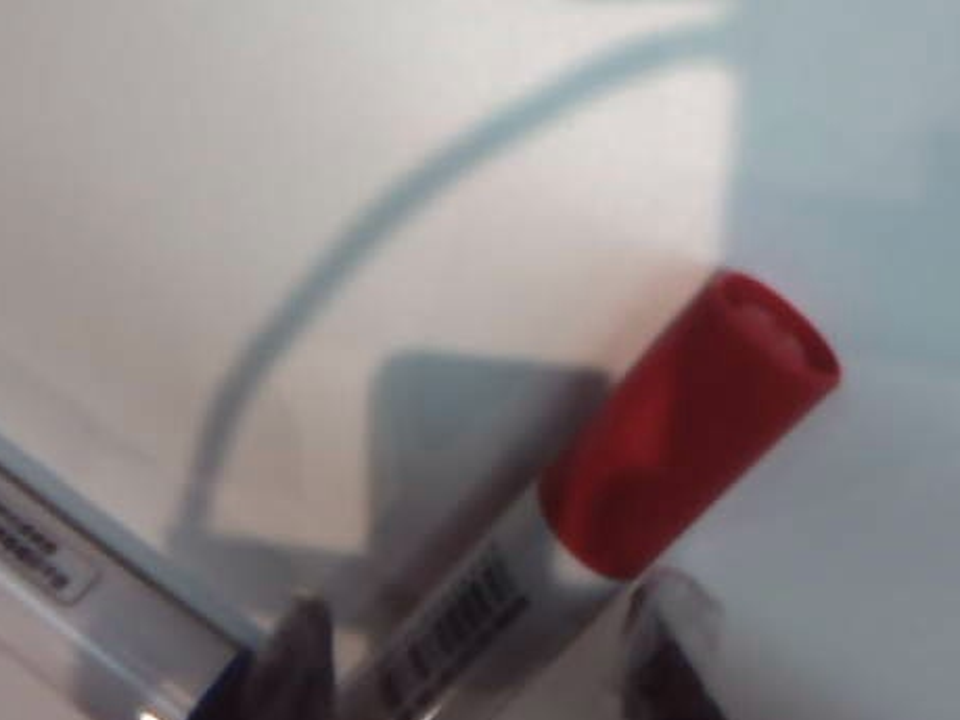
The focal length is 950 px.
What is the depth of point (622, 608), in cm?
11.3
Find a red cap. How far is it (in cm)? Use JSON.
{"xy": [741, 367], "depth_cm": 8.9}
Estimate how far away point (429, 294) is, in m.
0.11
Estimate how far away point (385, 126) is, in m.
0.10
